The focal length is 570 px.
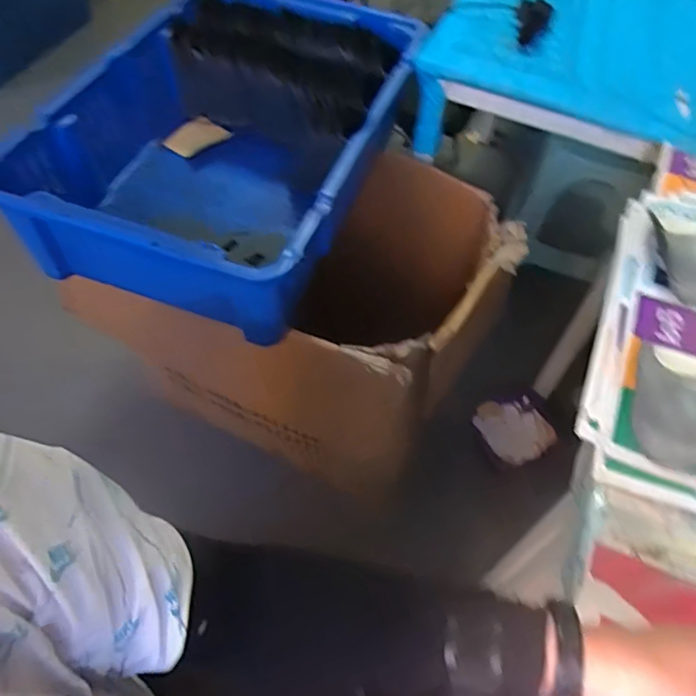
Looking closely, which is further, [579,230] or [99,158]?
[579,230]

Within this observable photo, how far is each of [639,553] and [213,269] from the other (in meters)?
0.53

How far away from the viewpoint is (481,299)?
3.018 feet

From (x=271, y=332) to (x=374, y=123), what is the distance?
34.3 centimetres

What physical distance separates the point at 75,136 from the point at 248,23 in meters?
0.36

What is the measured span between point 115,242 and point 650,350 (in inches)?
24.75

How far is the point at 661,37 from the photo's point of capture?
3.697 ft

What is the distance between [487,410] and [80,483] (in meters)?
1.18

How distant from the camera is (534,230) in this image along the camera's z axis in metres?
1.61

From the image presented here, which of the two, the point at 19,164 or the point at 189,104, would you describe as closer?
the point at 19,164

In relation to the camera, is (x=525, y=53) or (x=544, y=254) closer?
(x=525, y=53)

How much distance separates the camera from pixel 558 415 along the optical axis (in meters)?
1.35

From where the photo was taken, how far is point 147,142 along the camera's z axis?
102.5 cm

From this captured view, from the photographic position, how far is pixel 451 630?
1.220 ft

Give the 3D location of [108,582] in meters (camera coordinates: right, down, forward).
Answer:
(-0.119, 0.117, 0.288)

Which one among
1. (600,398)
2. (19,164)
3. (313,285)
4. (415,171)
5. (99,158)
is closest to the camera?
(600,398)

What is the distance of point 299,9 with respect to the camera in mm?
1029

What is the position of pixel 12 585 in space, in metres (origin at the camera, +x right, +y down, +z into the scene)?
(-0.139, 0.099, 0.241)

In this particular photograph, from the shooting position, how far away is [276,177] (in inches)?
40.02

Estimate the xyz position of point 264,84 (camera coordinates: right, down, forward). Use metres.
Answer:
(-0.143, -0.454, 1.005)

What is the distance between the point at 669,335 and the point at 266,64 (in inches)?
31.89

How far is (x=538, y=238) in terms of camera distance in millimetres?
1591

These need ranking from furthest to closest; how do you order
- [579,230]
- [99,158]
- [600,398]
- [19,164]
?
[579,230], [99,158], [19,164], [600,398]
